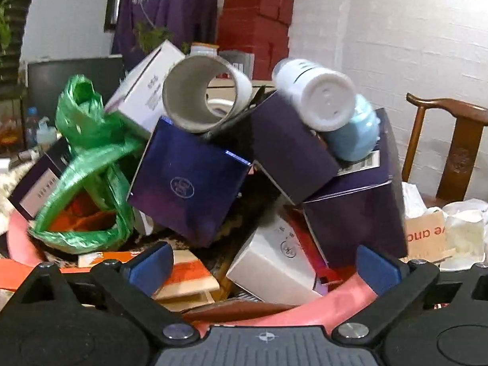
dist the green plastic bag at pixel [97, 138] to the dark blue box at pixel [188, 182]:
7.9 cm
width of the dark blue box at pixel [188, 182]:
5.9 cm
